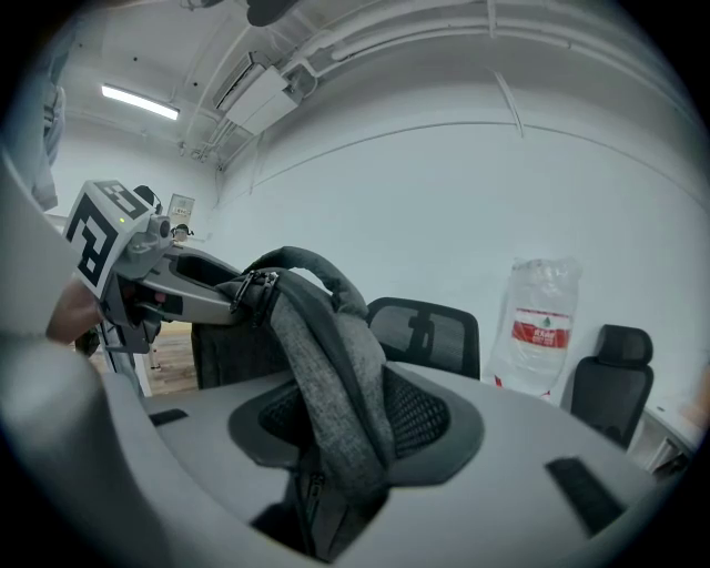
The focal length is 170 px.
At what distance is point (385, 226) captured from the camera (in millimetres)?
824

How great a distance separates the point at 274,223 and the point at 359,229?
2.827 ft

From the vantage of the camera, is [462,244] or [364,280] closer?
[462,244]

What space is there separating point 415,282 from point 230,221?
2.473 meters

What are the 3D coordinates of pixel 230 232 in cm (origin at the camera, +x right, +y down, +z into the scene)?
(-165.1, -65.5, 186.6)

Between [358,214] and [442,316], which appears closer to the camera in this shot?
[442,316]

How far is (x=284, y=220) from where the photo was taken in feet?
4.102

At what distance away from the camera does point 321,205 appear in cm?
105.9

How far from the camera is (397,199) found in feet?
2.617

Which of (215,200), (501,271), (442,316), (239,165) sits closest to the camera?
(442,316)

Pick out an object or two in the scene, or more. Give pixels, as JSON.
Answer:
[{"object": "large water bottle", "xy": [544, 327]}, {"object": "fabric", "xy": [332, 377]}]

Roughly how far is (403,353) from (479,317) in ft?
1.406

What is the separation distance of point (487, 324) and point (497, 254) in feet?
0.948

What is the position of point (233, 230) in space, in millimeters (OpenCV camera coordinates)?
(-1555, -662, 1816)

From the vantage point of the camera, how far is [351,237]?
0.921m

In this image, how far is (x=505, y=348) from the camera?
16.39 inches

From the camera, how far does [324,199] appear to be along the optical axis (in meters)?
1.049

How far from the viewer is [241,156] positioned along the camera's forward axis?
2.078 metres
